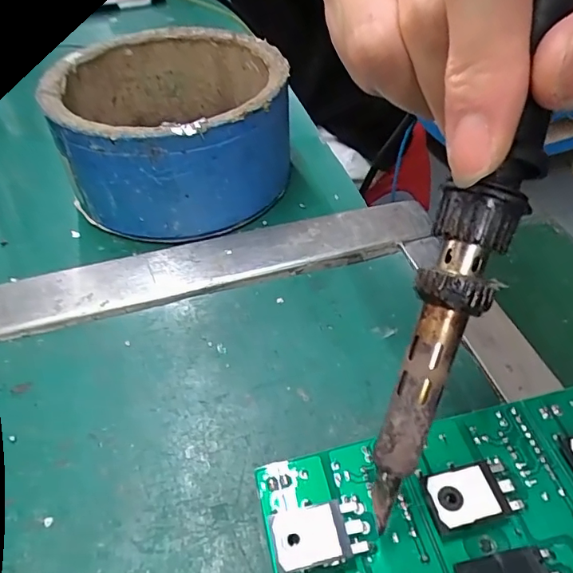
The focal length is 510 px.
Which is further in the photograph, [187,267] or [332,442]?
[187,267]

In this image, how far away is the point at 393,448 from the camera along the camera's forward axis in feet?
0.422

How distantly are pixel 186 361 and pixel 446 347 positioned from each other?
0.123 meters

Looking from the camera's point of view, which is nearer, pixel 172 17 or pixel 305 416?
pixel 305 416

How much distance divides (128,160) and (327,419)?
0.139m

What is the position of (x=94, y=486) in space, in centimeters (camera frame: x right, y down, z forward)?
(-6.8, 7.1, 18.1)

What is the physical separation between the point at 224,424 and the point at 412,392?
0.302 ft

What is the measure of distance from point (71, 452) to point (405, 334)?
0.464 ft

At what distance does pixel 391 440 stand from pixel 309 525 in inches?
1.37

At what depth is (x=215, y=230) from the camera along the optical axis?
259 mm

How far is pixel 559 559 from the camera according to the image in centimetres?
13.2

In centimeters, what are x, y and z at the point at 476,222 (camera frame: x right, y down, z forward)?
(4.4, -1.5, 11.9)

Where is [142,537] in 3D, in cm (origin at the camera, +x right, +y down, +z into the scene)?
(-4.8, 8.3, 16.9)

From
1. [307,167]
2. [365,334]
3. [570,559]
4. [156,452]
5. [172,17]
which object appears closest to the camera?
[570,559]

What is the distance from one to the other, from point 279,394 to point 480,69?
0.139 meters

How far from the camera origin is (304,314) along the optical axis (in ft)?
0.761

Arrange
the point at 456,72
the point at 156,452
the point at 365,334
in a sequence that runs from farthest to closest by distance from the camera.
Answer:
the point at 365,334
the point at 156,452
the point at 456,72

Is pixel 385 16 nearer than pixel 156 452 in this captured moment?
Yes

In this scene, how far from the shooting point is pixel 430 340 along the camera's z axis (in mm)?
126

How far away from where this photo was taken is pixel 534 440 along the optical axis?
15.5cm

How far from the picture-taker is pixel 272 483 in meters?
0.153

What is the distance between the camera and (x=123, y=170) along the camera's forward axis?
0.227 metres

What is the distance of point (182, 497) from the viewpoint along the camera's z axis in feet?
0.580
